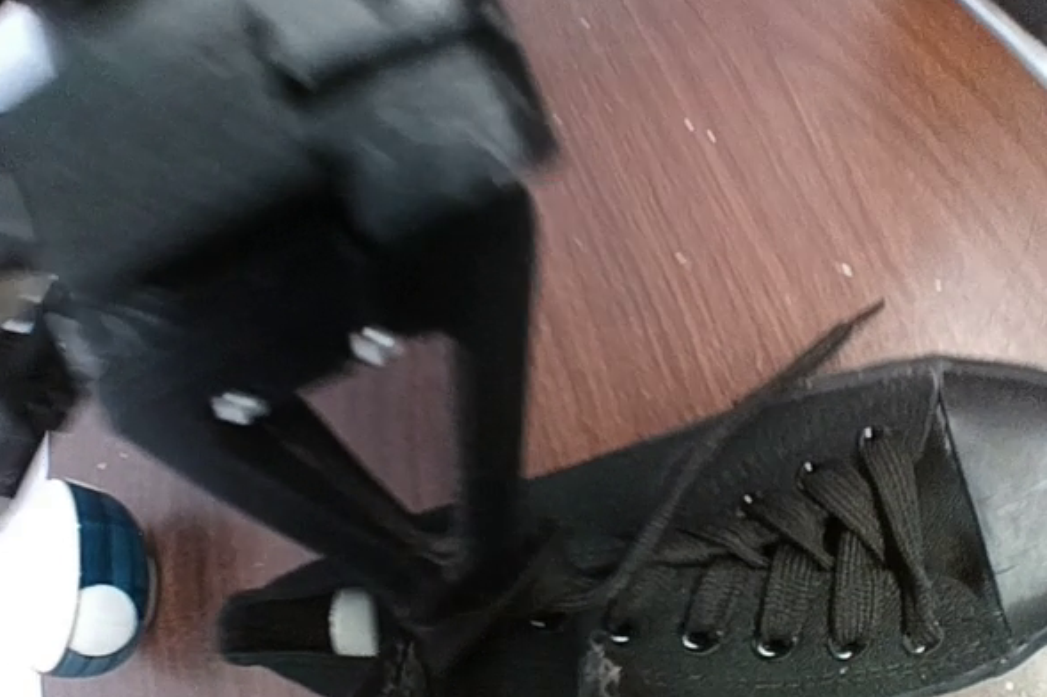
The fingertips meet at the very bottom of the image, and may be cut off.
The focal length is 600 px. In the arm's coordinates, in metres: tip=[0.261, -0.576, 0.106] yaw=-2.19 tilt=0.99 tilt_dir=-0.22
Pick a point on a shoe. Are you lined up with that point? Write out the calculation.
Shoe: pixel (839, 552)
Going straight down, the gripper lands at: (577, 655)
Offset right in the image ≈ 0.057 m
Offset up in the image ≈ 0.017 m
Image right, in the arm's axes = (cos(yaw), sin(yaw)) = (cos(-2.19), sin(-2.19)) = (-0.580, -0.814)
Image up, in the arm's axes = (-sin(yaw), cos(yaw)) = (0.814, -0.580)
Move = offset right · image right + offset up · image up = 0.057 · (-0.580, -0.814) + 0.017 · (0.814, -0.580) = (-0.019, -0.056) m
Goal = tip + move = (0.261, -0.576) + (-0.019, -0.056) = (0.242, -0.632) m
Distance to move = √((-0.019)² + (-0.056)²) = 0.059 m
Lined up (within 0.02 m)? 0.059 ≥ 0.02, so no
